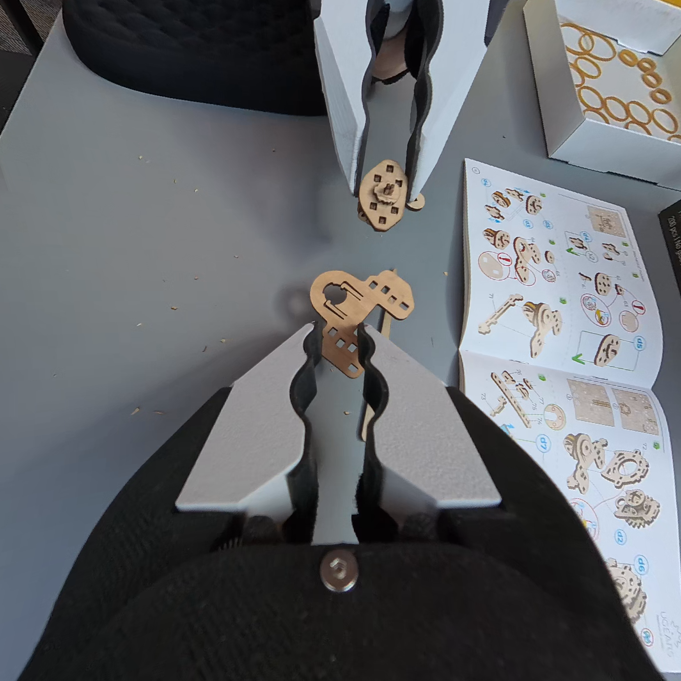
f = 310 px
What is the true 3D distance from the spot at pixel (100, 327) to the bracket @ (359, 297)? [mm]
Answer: The distance is about 129 mm.
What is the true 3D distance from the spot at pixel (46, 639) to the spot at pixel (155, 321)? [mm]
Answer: The distance is about 138 mm.
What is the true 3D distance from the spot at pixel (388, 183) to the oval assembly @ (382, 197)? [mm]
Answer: The distance is about 7 mm.
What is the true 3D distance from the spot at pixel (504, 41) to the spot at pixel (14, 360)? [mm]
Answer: The distance is about 437 mm.
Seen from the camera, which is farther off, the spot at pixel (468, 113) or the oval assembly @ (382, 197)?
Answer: I think the spot at pixel (468, 113).
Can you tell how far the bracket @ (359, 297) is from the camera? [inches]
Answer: It's 6.3 in away.
